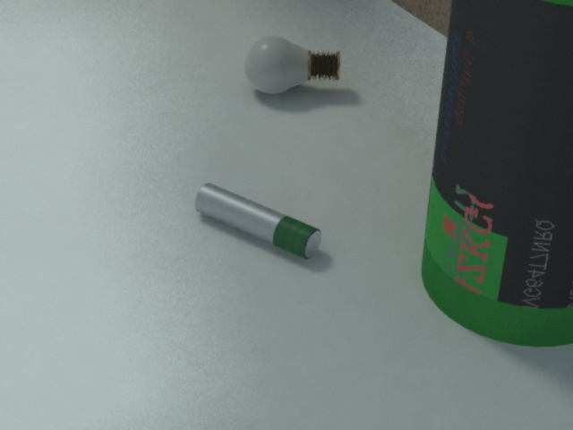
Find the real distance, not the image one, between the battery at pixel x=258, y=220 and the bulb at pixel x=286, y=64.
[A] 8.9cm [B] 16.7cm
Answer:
[A]
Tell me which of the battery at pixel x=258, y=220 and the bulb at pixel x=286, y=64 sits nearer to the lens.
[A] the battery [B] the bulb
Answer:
[A]
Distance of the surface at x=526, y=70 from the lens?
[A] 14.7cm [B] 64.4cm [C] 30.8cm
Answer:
[C]
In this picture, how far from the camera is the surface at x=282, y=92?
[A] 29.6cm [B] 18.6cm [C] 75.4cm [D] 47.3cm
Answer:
[D]
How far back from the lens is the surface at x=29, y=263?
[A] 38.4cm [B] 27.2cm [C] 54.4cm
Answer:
[A]
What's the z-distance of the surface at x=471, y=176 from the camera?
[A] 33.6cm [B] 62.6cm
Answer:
[A]
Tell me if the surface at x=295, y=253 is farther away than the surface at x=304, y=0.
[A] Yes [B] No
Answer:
[B]
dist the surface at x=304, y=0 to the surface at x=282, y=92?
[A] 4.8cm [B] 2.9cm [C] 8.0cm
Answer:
[C]
